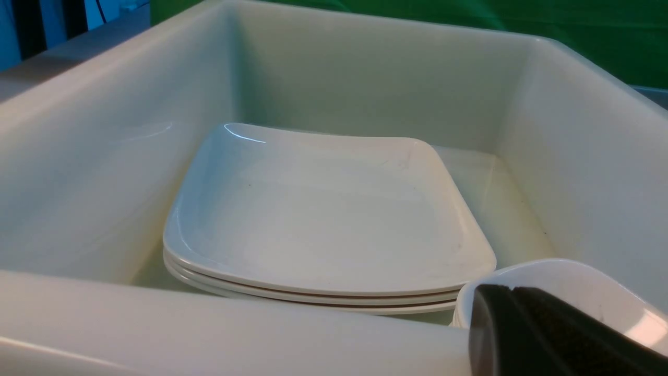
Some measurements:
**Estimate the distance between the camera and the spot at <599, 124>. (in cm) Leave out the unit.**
39.5

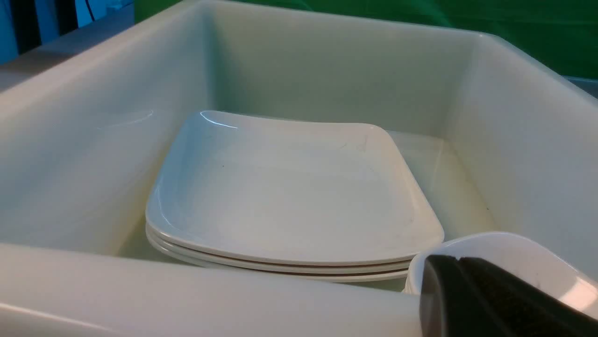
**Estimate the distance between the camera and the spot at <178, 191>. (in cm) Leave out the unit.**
36.2

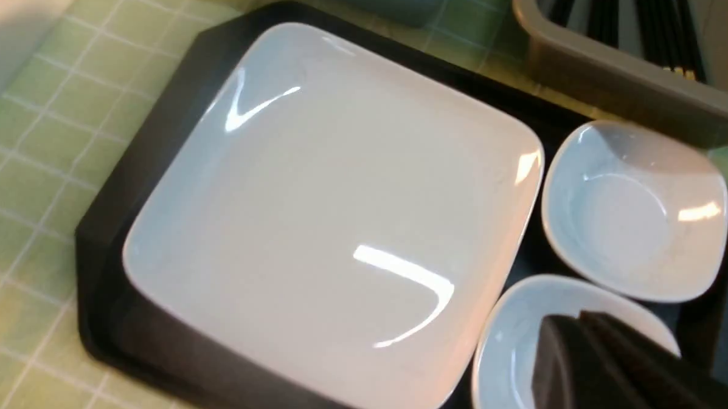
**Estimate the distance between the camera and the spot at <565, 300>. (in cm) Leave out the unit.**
37.2

